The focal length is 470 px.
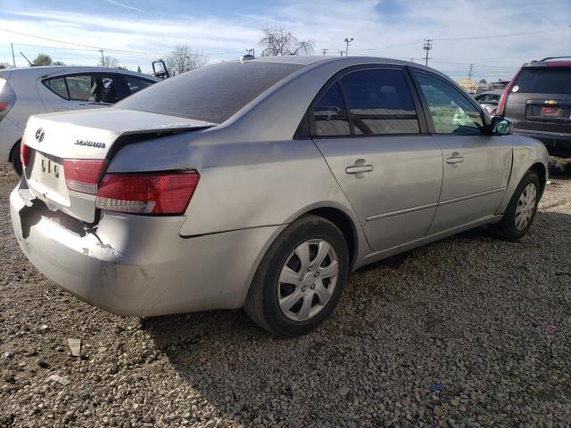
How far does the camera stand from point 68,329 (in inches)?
107

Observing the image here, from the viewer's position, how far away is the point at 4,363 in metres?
2.38

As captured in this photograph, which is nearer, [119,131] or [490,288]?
[119,131]

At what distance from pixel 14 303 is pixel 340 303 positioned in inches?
82.7

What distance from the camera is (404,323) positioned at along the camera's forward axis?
2.91 m

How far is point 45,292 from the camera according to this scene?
315 cm

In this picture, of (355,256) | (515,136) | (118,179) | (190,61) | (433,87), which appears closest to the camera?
(118,179)

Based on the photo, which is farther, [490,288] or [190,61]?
[190,61]

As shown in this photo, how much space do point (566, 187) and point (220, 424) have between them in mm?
7043

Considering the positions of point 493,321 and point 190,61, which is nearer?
point 493,321

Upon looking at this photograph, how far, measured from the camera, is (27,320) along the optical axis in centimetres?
278

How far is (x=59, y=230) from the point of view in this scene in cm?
226

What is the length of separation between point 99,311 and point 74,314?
0.48ft

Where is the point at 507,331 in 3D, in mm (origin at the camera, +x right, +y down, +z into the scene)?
(1349, 714, 2840)

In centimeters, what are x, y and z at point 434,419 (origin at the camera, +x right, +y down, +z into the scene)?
(67, 92, 210)

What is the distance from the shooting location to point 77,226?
219 centimetres

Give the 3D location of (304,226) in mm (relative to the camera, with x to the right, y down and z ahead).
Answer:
(103, 69, 2502)

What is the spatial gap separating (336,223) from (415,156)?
2.45 feet

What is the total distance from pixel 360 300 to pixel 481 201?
4.76 feet

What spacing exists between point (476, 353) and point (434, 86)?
1.96 meters

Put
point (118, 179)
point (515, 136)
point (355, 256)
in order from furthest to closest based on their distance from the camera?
point (515, 136) > point (355, 256) > point (118, 179)

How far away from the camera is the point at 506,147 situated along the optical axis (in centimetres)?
400

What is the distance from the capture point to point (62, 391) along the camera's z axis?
2.19 meters
